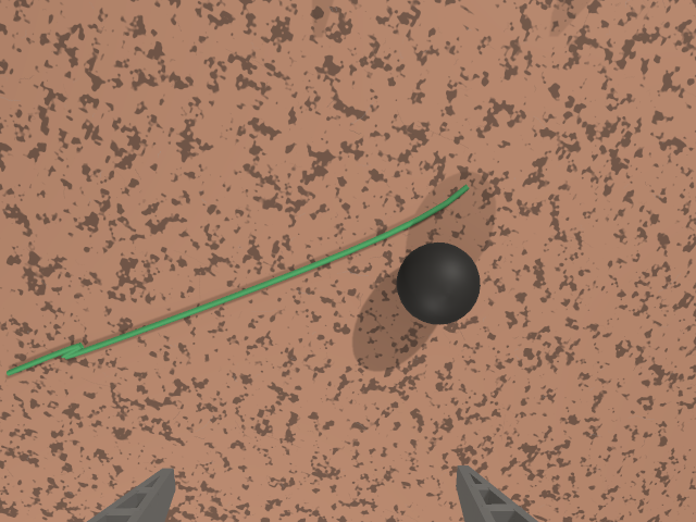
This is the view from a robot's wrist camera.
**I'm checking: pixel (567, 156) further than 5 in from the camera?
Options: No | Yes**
Yes

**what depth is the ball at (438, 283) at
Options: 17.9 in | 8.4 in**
8.4 in

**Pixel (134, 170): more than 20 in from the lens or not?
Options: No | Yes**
No

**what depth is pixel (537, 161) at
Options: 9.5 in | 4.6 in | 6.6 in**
9.5 in

